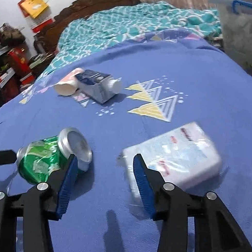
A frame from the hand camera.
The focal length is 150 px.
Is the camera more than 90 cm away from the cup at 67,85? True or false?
false
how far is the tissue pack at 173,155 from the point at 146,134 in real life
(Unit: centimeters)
7.9 cm
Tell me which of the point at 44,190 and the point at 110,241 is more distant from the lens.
the point at 110,241
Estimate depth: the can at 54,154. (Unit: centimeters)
15.7 cm
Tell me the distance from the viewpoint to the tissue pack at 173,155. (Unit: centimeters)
13.9 cm
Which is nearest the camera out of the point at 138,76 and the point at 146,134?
the point at 146,134
